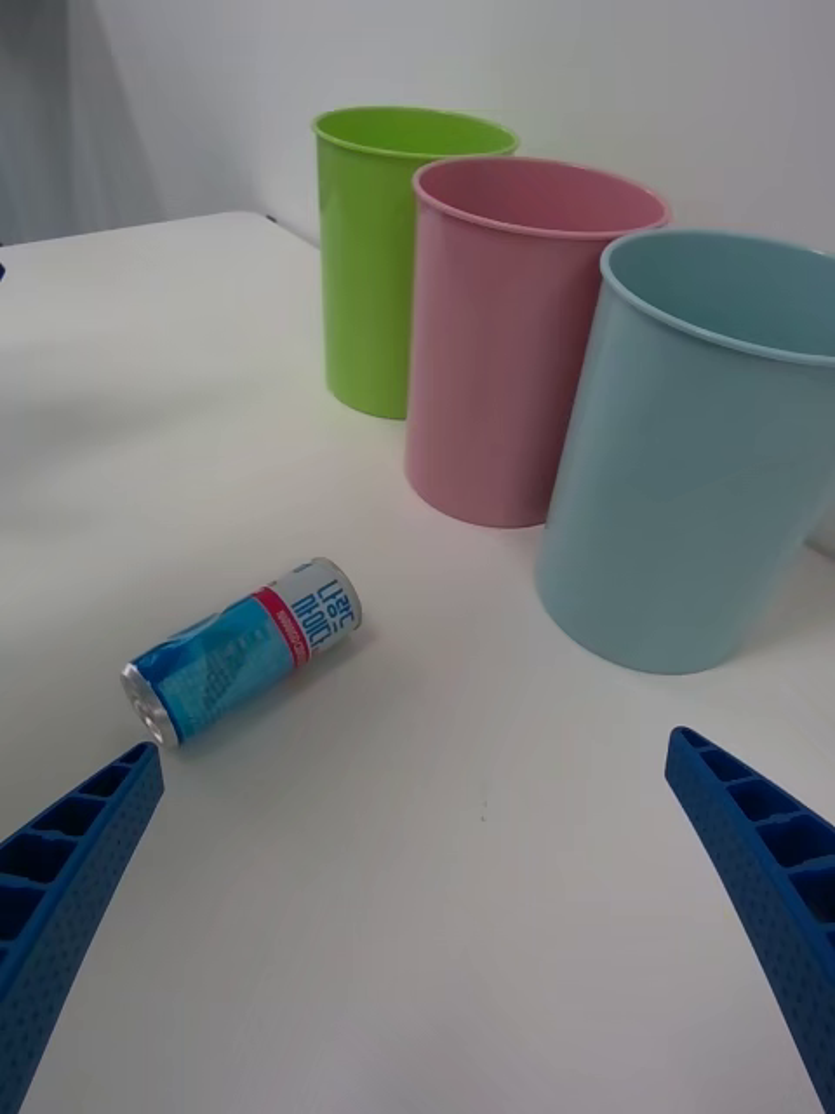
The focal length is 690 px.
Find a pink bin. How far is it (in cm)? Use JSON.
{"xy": [505, 281], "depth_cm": 41.2}
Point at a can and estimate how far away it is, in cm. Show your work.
Pixel: (181, 686)
Endpoints: (222, 611), (267, 686)
Size in the image = sqrt((267 - 222)**2 + (686 - 611)**2) = 87 px
Physical size ~ 4.9 cm
Depth = focal length * physical size / size in the image = 690 * 4.9 / 87 = 38.9 cm
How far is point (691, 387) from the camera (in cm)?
31.0
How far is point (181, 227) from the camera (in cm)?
97.1
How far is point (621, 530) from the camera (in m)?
0.382
